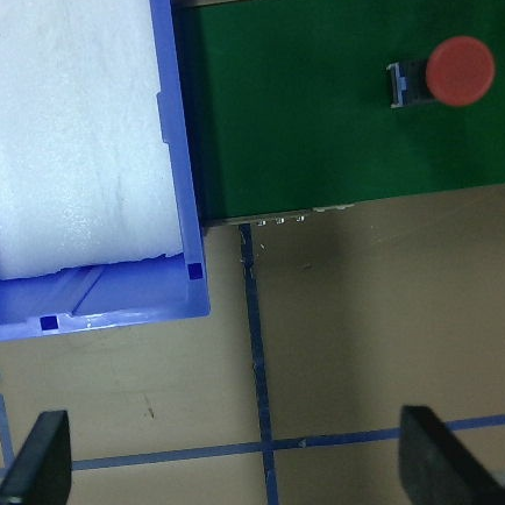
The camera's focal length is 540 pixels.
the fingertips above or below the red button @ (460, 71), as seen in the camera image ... below
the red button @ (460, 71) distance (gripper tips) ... 27.1 centimetres
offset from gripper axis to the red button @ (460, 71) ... 15.1 centimetres to the right, then 13.2 centimetres up
